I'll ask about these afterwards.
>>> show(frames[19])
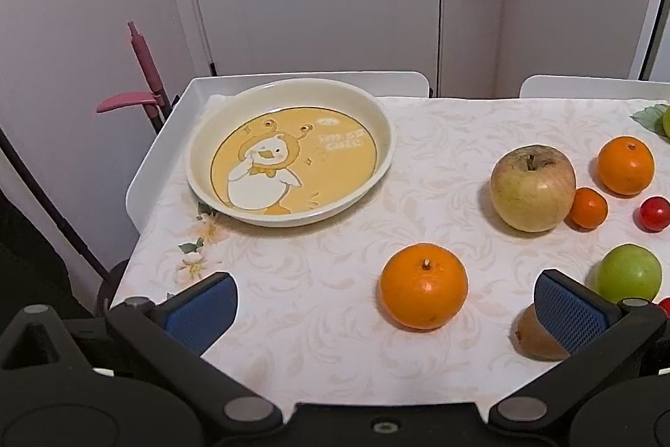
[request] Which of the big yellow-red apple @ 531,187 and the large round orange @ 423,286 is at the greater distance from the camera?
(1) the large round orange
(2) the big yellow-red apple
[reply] (2) the big yellow-red apple
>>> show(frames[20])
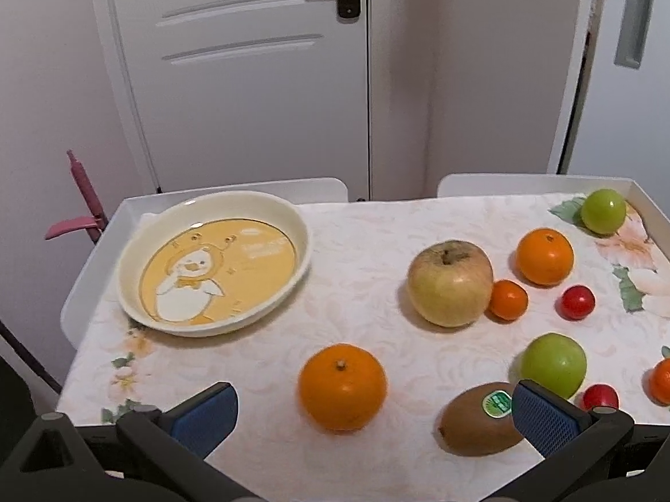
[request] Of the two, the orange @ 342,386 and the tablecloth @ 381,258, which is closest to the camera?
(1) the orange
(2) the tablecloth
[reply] (1) the orange
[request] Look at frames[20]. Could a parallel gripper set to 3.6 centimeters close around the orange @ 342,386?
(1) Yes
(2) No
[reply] (2) No
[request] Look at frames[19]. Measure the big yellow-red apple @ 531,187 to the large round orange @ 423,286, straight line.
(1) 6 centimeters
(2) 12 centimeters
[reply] (2) 12 centimeters
